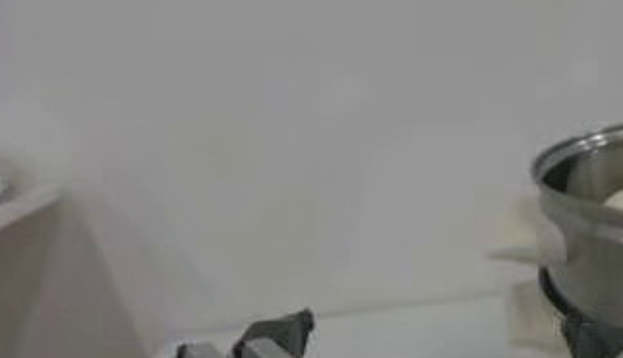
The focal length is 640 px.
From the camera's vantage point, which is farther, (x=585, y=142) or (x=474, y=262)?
(x=474, y=262)

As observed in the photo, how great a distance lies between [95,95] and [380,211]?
339mm

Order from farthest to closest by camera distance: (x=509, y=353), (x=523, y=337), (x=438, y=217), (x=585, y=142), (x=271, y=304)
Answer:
(x=271, y=304)
(x=438, y=217)
(x=509, y=353)
(x=585, y=142)
(x=523, y=337)

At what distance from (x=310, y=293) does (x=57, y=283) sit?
11.77 inches

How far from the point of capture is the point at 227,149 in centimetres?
73.8

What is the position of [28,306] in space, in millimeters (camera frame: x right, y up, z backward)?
(-331, -151, -819)

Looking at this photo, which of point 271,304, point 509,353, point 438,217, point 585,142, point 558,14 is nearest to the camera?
point 585,142

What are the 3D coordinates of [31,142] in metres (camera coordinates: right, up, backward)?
(-0.307, 0.042, -0.768)

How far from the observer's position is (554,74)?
66.5cm

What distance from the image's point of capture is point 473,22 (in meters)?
0.665

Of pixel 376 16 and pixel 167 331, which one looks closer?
pixel 376 16

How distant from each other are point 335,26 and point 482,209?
10.35 inches

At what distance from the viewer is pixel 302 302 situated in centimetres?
77.0

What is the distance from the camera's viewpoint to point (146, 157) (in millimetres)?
753

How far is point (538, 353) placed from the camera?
1.916ft

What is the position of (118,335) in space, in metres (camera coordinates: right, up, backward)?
(-0.227, -0.188, -0.814)

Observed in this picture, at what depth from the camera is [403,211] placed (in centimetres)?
72.6

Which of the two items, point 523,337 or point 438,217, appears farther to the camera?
point 438,217

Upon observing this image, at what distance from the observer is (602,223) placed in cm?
29.9

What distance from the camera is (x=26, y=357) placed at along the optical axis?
0.836 meters

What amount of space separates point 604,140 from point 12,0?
0.624m

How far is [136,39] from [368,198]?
1.002ft

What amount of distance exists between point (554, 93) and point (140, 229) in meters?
0.496
